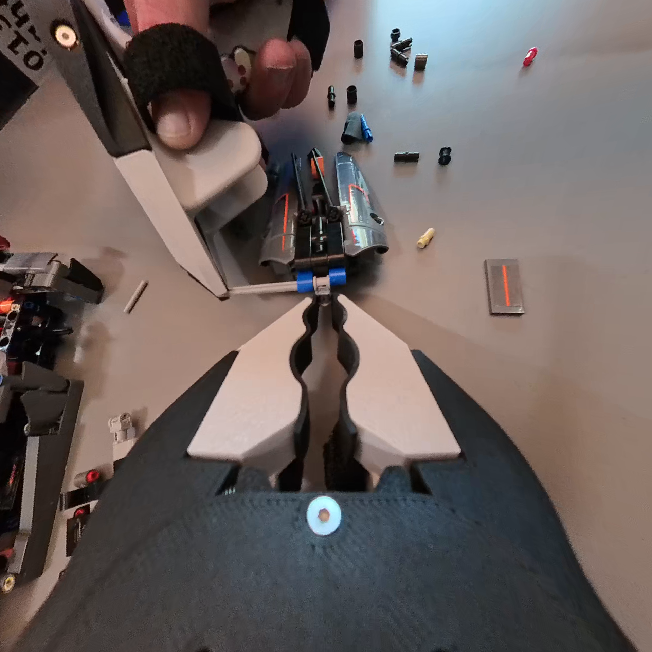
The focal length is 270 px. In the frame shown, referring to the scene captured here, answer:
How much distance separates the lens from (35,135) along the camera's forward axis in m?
0.252

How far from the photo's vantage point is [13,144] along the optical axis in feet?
0.831

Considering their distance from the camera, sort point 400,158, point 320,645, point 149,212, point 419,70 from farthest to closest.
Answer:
point 419,70, point 400,158, point 149,212, point 320,645

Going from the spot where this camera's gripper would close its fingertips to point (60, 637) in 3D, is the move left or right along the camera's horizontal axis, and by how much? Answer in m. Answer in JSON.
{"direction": "left", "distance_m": 0.036}

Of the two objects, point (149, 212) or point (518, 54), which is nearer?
point (149, 212)

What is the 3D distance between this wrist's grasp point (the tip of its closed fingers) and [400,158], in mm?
110

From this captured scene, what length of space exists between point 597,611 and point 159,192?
16.6cm

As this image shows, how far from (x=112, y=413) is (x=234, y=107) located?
0.178 m

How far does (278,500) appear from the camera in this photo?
0.051 m

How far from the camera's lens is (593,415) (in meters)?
0.127

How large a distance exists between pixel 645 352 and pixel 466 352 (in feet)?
0.264

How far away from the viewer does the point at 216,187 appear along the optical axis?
125 millimetres

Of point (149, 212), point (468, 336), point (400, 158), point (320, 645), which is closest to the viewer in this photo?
point (320, 645)

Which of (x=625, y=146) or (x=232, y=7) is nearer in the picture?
(x=232, y=7)

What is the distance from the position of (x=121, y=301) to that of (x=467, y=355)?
22.0 centimetres

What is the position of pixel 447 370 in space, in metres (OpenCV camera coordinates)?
(0.064, 0.024, 0.143)

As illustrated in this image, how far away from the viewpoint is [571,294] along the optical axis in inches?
5.66

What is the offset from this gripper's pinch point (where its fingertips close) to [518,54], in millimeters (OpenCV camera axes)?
(136, -177, 42)

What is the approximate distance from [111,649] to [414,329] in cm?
14.5

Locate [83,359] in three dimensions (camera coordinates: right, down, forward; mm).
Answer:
(-158, 22, 178)

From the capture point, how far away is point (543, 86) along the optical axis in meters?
0.183

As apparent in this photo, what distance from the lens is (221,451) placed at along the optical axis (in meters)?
0.064

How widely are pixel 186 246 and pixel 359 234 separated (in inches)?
3.26

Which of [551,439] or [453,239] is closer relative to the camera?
[551,439]

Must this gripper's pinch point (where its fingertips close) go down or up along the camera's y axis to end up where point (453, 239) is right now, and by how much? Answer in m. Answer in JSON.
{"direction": "up", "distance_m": 0.036}

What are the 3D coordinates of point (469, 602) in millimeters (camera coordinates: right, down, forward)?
(21, 40, 40)

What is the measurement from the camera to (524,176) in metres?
0.167
